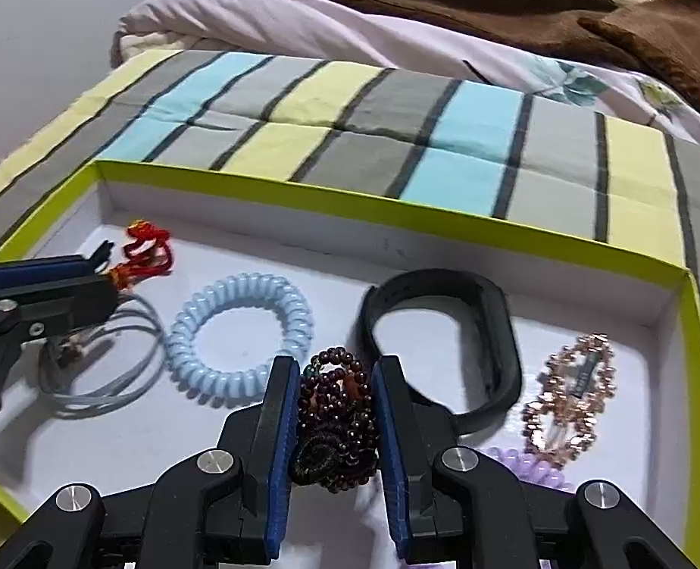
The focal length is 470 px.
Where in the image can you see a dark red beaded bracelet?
(339, 406)

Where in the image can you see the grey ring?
(123,353)

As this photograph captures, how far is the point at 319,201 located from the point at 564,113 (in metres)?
0.191

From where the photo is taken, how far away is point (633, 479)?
0.412 ft

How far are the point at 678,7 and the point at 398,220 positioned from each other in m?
0.596

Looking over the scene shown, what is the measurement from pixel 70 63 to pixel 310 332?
1289 mm

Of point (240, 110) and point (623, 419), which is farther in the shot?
point (240, 110)

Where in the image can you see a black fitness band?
[442, 330]

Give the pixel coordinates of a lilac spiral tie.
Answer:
(532, 463)

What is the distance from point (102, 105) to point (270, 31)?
0.263 metres

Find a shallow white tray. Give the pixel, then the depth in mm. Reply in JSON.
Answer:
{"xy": [669, 292], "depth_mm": 146}

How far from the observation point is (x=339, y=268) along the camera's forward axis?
0.191 meters

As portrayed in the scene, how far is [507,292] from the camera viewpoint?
0.569 feet

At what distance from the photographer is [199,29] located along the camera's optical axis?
54.1 centimetres

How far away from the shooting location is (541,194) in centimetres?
21.8

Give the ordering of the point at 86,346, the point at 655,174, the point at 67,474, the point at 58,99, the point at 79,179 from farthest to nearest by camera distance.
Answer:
the point at 58,99
the point at 655,174
the point at 79,179
the point at 86,346
the point at 67,474

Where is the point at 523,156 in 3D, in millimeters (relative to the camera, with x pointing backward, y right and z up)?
(-235, 95, 68)

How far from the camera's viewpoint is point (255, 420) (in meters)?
0.097

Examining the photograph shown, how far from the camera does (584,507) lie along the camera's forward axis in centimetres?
6.6

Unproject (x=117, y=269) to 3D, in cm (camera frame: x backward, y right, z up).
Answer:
(-18.5, -10.1, 0.6)

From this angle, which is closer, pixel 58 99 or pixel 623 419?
pixel 623 419

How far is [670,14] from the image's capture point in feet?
1.387

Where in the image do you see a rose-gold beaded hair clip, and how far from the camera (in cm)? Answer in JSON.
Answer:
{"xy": [570, 391], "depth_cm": 14.4}
